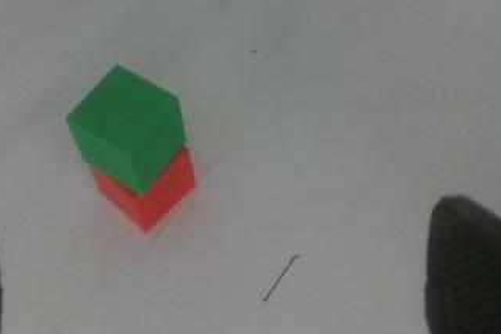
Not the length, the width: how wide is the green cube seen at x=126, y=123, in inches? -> About 2.6 inches
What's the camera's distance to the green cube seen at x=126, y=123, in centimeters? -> About 42.0 centimeters
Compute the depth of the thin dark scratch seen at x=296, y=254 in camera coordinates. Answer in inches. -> About 18.8 inches
